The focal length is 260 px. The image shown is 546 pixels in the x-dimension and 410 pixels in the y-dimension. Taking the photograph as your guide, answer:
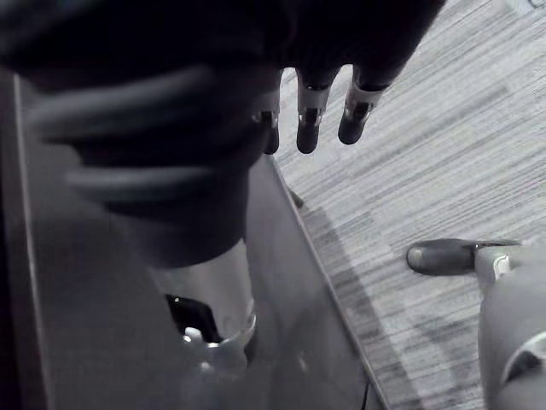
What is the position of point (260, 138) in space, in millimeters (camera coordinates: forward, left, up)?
(65, 2, 19)

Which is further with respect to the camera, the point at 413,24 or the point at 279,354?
the point at 279,354

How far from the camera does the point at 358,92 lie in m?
0.12

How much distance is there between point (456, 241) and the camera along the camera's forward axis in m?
0.48

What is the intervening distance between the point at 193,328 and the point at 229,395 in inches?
2.25

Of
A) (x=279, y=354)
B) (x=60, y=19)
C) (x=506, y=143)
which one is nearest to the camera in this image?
(x=60, y=19)

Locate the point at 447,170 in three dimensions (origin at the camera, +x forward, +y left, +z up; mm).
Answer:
(517, -364, 90)

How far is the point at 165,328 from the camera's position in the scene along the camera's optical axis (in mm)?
100

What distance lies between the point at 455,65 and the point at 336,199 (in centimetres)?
37.3

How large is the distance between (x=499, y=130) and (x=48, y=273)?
0.68 m

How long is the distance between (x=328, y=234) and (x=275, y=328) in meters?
0.45

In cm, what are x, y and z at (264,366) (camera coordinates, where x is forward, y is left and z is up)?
(14.6, 0.1, -8.7)

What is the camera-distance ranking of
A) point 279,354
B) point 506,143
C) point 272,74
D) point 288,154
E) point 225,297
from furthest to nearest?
point 288,154
point 506,143
point 279,354
point 225,297
point 272,74

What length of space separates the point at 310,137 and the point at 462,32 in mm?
634

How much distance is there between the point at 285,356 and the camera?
0.17m

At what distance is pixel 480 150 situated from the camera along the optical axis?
0.50 metres

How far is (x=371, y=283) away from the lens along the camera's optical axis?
545 millimetres

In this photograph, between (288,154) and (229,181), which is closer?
(229,181)

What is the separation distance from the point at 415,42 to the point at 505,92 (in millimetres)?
626

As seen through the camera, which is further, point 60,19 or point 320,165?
point 320,165

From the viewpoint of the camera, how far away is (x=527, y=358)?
114 millimetres

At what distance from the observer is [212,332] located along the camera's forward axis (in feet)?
0.30

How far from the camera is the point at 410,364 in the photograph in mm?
493
